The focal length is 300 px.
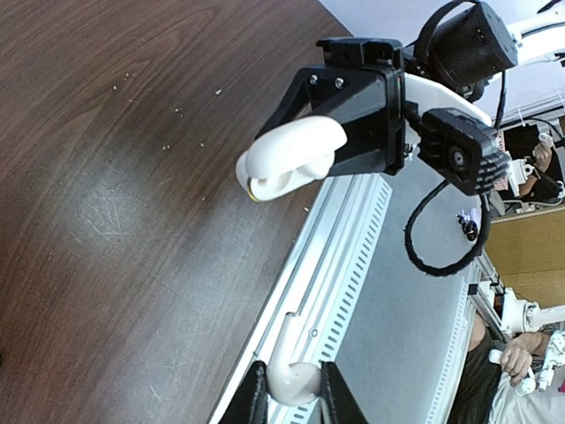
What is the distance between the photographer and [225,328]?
0.954ft

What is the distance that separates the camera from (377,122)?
17.9 centimetres

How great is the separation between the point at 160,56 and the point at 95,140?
0.13 m

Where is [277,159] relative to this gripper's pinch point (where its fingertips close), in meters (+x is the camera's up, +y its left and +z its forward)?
(0.079, 0.006, 0.031)

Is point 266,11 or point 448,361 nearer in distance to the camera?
point 266,11

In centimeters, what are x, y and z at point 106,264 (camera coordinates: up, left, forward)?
(-4.0, 16.8, 23.4)

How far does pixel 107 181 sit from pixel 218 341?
0.19 metres

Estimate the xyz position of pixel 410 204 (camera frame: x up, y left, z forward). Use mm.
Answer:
(31, -224, 521)

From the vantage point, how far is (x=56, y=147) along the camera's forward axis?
217mm

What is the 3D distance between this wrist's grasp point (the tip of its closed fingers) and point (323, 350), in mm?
288

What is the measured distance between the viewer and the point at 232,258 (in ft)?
1.02

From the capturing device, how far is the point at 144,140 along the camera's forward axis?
0.894 ft

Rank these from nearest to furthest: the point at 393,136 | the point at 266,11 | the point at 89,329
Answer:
1. the point at 393,136
2. the point at 89,329
3. the point at 266,11

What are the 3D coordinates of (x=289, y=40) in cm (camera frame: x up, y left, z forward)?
(29.0, 0.2, 41.8)

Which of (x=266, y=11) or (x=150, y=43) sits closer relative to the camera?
(x=150, y=43)

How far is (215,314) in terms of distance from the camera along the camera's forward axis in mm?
288

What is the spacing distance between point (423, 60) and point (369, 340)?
0.37 metres

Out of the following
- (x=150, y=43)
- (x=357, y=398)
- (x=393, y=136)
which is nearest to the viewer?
(x=393, y=136)

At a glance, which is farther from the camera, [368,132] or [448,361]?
[448,361]

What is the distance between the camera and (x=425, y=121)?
0.487 feet

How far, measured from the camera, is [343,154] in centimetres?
18.5

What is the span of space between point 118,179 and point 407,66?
10.84 inches

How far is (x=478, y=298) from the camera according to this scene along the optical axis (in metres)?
0.63

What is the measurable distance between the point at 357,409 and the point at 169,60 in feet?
1.21

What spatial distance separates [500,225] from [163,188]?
2.94m

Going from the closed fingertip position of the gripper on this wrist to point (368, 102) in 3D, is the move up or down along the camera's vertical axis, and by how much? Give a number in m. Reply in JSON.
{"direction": "up", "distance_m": 0.120}

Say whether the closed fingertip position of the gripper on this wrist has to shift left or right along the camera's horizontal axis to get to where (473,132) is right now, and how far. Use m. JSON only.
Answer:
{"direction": "right", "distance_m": 0.090}
